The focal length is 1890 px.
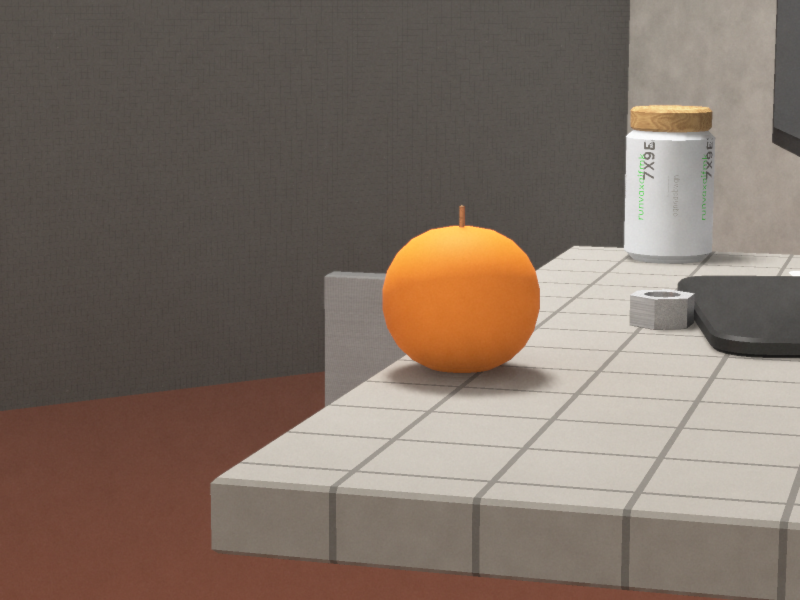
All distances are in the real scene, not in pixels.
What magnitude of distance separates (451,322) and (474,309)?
0.040ft

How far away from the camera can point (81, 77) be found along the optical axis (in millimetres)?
4322

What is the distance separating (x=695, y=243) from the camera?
1.279 m

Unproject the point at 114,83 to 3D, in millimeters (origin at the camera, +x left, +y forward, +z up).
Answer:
(662, 4368, 502)

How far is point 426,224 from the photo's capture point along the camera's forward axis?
16.066 feet

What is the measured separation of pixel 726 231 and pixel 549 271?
3.751 metres

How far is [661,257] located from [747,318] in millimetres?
276

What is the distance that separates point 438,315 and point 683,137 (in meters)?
0.443

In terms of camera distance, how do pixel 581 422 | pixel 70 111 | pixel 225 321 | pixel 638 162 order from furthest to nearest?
pixel 225 321
pixel 70 111
pixel 638 162
pixel 581 422

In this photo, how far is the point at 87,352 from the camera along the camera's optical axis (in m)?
4.423

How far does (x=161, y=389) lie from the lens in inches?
178.83

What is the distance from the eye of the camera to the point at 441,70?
4857mm

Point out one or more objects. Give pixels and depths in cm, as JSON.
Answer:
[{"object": "jar", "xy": [669, 184], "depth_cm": 126.9}]

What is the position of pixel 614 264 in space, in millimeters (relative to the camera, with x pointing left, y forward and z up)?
(-146, 1279, 24)

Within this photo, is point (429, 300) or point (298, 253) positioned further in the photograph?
point (298, 253)

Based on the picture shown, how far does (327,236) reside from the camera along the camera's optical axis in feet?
15.546

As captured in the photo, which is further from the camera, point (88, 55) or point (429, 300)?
point (88, 55)

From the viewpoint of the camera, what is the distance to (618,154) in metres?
5.214
